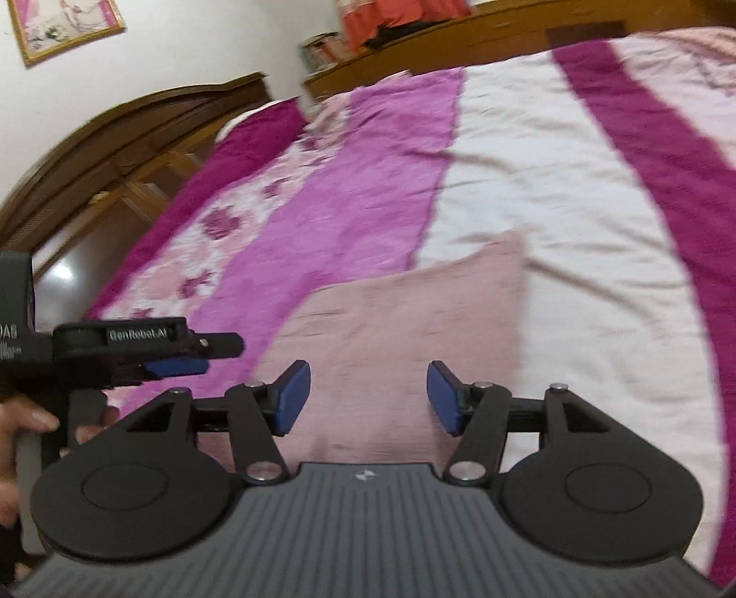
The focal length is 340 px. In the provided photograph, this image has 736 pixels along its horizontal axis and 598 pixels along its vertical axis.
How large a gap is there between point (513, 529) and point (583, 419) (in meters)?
0.044

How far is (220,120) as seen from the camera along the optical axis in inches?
56.41

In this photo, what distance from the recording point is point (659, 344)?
17.3cm

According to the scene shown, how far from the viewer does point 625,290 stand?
220mm

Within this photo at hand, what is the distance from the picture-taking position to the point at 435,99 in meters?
0.828

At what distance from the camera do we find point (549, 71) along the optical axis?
0.673 meters

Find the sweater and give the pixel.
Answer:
[396,331]

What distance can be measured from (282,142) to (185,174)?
42.6 centimetres

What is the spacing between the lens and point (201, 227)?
2.680ft

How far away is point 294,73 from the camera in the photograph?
215.9cm

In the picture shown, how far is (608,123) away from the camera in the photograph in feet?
1.396

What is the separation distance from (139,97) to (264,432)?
161.3 centimetres

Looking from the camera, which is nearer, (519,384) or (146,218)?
(519,384)

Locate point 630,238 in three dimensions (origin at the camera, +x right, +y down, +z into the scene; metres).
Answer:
(0.259, -0.048, 0.261)

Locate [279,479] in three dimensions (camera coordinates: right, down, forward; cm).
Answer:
(-1.6, 3.5, 5.5)

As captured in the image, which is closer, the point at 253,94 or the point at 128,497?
the point at 128,497

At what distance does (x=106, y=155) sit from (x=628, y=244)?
152.0 centimetres

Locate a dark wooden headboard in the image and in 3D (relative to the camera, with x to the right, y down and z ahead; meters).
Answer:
(114, 152), at (-0.993, -0.532, 1.002)

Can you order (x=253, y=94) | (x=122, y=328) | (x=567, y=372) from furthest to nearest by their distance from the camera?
(x=253, y=94), (x=567, y=372), (x=122, y=328)
